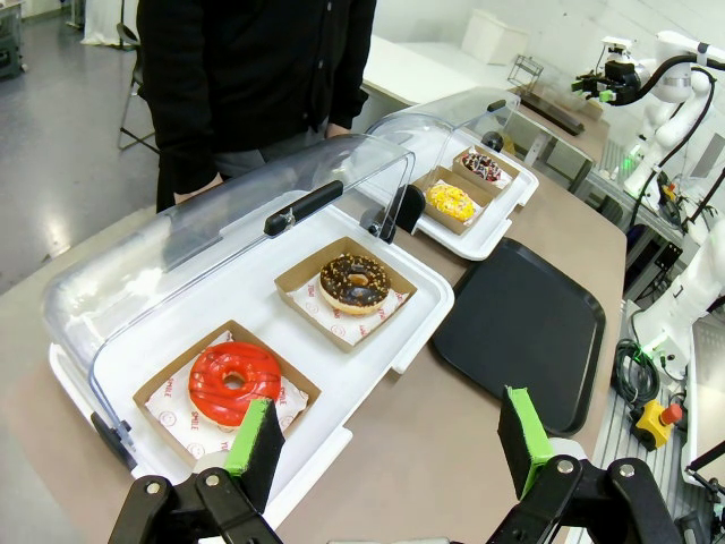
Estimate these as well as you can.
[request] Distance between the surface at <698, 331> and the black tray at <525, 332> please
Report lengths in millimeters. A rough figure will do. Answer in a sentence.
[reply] A string stretched from the surface at <698, 331> to the black tray at <525, 332> would measure 730 millimeters.
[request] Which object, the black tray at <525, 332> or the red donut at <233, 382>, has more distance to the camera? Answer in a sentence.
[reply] When the black tray at <525, 332> and the red donut at <233, 382> are compared by camera distance, the farther is the black tray.
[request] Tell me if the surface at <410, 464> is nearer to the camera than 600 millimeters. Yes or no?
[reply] yes
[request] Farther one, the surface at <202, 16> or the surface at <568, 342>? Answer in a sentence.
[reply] Out of the surface at <202, 16> and the surface at <568, 342>, the one further from the camera is the surface at <568, 342>.
